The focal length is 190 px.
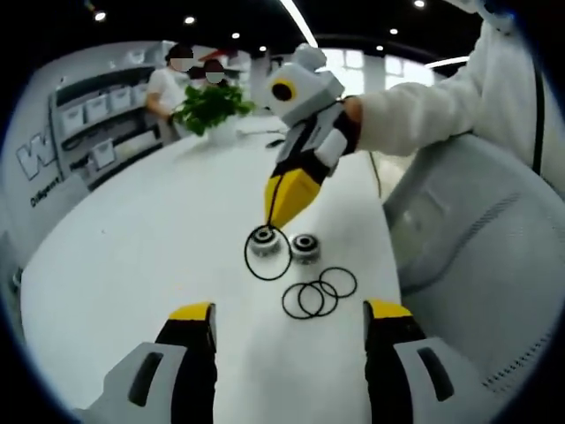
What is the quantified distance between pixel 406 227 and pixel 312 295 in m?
0.211

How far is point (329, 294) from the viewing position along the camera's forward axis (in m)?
0.187

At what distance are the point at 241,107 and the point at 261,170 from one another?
16.56 inches

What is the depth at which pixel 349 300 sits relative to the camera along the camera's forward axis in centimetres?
17.9

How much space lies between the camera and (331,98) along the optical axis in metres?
0.156

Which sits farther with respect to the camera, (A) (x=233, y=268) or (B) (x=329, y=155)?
(A) (x=233, y=268)

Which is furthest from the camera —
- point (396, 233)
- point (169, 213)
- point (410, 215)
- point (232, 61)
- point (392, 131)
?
point (232, 61)

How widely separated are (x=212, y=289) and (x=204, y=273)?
0.029 m

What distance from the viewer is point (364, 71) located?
3302mm

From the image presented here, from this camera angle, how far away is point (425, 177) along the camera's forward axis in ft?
0.794

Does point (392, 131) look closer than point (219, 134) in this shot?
Yes

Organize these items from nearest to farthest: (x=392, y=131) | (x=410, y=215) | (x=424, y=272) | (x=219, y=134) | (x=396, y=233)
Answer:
(x=392, y=131), (x=424, y=272), (x=410, y=215), (x=396, y=233), (x=219, y=134)

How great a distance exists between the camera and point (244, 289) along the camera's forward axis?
197mm

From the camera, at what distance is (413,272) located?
235 mm

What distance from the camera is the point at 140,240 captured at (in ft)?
0.873

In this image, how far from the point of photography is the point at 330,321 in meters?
0.162

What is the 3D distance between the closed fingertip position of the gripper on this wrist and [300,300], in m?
0.075

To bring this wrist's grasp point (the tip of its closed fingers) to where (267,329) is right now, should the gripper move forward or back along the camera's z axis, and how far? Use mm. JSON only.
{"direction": "forward", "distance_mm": 42}

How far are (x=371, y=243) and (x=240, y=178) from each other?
32.8 cm

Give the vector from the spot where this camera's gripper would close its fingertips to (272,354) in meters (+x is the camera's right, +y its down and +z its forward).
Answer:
(-0.016, 0.066, 0.021)

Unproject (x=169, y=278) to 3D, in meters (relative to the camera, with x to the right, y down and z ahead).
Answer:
(-0.156, 0.082, 0.205)

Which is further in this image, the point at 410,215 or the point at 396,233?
the point at 396,233

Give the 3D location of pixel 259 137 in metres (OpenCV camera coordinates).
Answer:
(-0.130, -0.376, 0.824)

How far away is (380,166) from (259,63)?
392.1 centimetres

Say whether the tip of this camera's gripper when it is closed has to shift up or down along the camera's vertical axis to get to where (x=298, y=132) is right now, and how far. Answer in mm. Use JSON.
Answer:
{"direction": "up", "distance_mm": 153}

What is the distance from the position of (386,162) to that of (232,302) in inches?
111.93

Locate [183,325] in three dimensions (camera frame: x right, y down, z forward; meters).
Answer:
(-0.053, 0.056, 0.074)
